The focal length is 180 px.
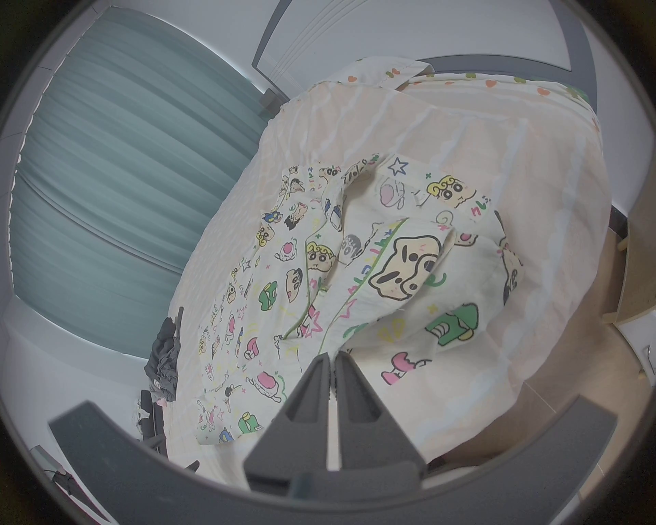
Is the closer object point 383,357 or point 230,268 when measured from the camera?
point 383,357

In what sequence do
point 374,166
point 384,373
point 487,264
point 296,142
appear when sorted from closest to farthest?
point 487,264 → point 384,373 → point 374,166 → point 296,142

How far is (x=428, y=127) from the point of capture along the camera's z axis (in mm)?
192

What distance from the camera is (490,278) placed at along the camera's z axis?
0.091 meters

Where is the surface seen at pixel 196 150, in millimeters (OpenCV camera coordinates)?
(-1025, -875, 1035)

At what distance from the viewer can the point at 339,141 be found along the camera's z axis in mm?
294

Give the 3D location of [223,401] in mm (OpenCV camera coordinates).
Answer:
(-177, 237, 225)

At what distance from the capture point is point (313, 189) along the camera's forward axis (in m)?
0.298

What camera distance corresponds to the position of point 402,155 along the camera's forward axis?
21.0 cm

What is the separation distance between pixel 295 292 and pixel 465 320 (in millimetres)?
193

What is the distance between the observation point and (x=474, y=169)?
14.0cm

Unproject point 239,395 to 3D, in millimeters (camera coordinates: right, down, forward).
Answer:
(-127, 192, 200)

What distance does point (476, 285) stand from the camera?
9.6 centimetres

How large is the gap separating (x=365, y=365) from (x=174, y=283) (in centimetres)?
202.2

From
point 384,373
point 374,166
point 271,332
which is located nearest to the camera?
point 384,373

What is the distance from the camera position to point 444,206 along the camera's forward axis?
0.153 m

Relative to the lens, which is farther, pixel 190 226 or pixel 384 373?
pixel 190 226

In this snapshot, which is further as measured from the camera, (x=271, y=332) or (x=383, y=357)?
(x=271, y=332)

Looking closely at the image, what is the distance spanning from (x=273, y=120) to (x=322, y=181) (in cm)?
54.1

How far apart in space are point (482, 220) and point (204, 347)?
598 mm

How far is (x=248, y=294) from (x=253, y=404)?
0.181m

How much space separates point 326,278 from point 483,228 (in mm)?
170

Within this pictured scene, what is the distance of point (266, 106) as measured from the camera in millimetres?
993
